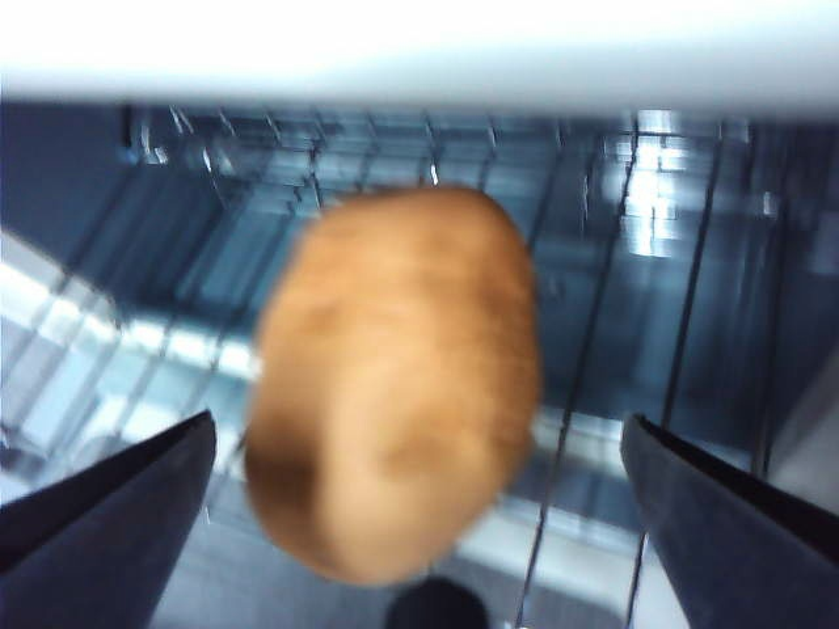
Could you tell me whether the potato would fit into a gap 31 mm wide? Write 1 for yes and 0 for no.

0

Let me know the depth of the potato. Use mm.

99

